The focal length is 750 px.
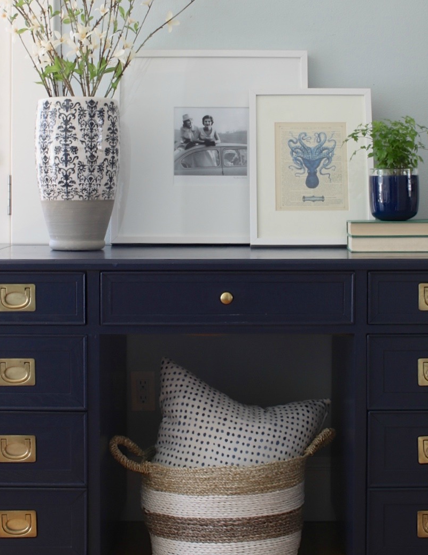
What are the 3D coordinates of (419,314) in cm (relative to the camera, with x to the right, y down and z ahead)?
(48, 9, 173)

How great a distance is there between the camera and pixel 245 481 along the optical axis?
71.0 inches

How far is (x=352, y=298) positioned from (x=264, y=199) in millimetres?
468

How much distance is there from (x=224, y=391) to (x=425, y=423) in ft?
2.20

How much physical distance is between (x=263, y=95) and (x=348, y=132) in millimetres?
260

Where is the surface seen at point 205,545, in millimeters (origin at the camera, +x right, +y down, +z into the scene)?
(-20, 639, 1813)

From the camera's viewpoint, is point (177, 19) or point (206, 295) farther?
point (177, 19)

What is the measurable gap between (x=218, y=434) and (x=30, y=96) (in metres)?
1.10

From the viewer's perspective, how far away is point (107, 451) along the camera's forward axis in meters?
1.87

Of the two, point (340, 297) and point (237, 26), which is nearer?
point (340, 297)

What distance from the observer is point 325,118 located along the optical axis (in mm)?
2079

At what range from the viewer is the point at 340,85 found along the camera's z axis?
84.4 inches

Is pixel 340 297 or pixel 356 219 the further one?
pixel 356 219

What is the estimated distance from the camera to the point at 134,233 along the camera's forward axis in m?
2.12

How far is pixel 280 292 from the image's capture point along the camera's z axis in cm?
173

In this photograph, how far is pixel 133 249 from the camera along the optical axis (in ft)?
6.61

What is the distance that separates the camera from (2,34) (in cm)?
215

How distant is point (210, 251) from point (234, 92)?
488 mm

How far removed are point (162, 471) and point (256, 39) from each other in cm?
123

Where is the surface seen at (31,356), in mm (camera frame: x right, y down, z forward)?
(-423, 182, 1749)

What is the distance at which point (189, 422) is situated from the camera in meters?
1.88
